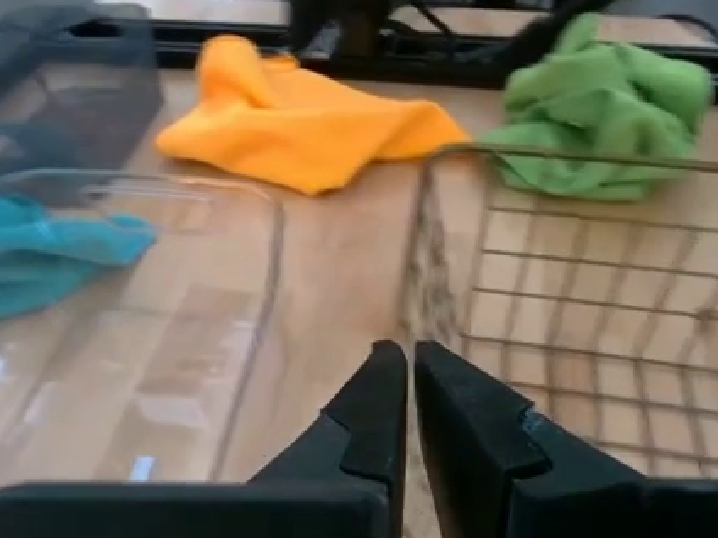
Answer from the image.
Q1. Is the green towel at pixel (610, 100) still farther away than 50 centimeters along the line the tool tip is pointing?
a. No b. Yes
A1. a

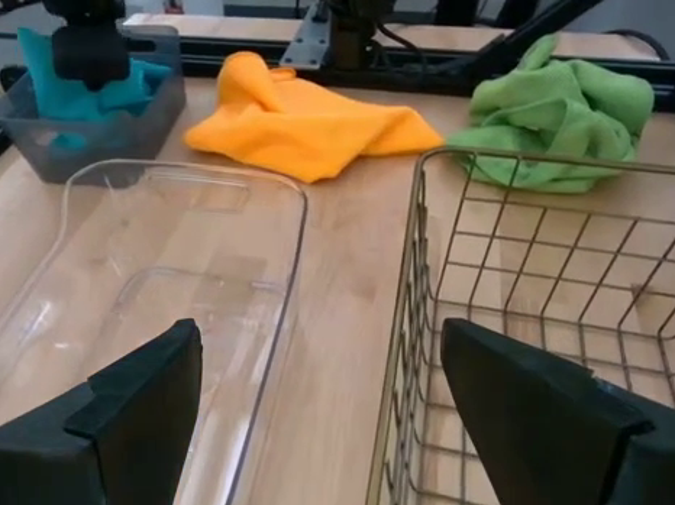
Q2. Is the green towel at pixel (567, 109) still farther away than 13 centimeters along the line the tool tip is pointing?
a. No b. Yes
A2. b

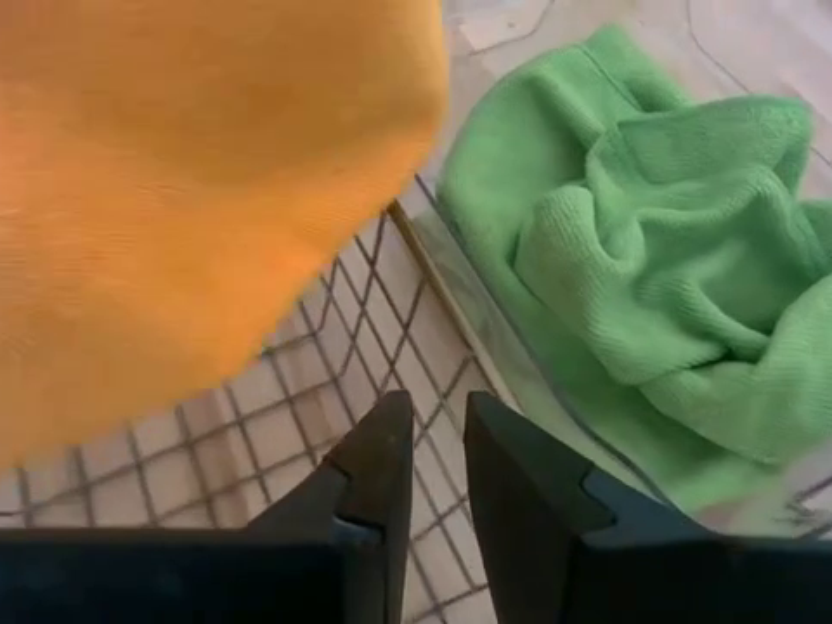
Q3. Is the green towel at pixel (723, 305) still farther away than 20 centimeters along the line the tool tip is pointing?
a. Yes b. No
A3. b

